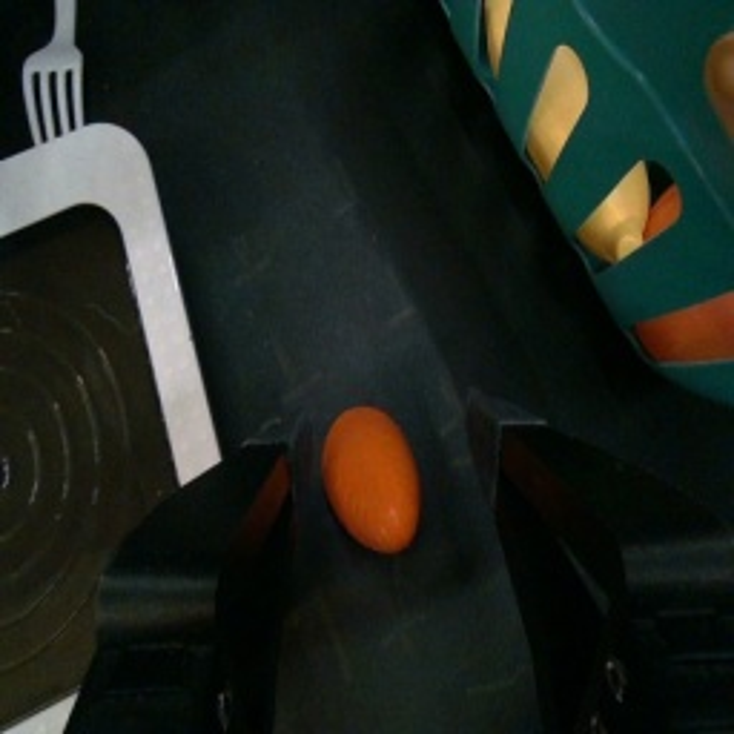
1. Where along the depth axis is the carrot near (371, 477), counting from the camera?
5.7 in
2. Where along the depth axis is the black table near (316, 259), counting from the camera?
7.0 in
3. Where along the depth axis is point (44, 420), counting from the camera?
5.6 in
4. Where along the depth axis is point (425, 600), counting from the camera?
6.3 in
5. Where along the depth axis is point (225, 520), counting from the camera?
3.2 in
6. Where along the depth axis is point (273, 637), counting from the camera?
4.1 in
